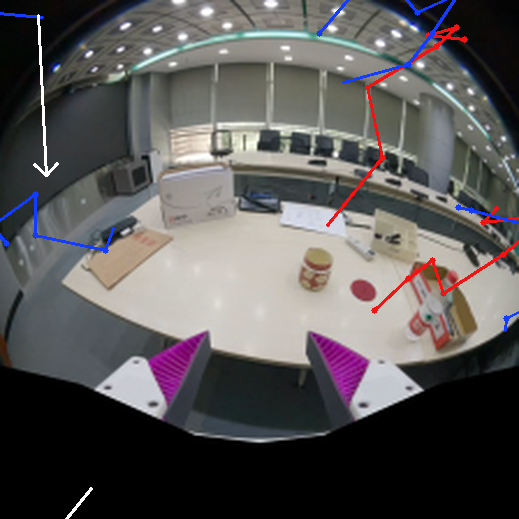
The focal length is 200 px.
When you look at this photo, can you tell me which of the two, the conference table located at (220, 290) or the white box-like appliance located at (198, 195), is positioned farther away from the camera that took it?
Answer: Probably the white box-like appliance.
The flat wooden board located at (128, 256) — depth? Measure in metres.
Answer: That's 0.645 m.
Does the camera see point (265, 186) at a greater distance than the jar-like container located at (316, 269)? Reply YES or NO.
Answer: YES.
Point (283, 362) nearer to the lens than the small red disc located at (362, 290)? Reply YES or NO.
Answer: YES.
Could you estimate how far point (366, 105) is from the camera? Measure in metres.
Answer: Point (366, 105) sits about 3.612 m away.
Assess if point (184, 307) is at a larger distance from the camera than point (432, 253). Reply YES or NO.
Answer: NO.
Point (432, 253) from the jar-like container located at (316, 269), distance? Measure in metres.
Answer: Roughly 0.762 m.
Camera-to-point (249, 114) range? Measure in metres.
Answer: Maybe 4.075 m.
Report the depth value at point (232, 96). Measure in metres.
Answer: I'd estimate 3.726 m.
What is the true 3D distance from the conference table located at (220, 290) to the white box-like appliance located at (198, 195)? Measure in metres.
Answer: approx 0.435 m
